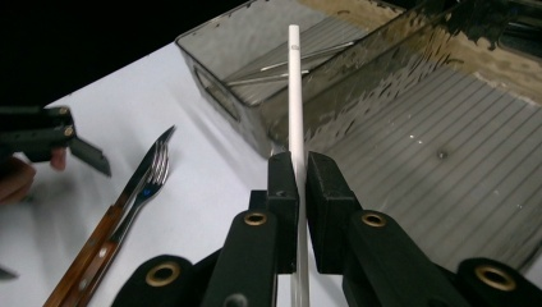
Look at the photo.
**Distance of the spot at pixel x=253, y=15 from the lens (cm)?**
Maybe 34.1 cm.

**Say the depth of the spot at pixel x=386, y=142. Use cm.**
Depth: 26.6 cm.

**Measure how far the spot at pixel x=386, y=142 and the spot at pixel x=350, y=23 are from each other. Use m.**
~0.217 m

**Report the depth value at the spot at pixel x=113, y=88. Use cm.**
That's 40.2 cm.

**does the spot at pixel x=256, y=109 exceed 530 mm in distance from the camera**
No

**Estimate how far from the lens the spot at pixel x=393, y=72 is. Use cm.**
Somewhere near 26.0 cm.

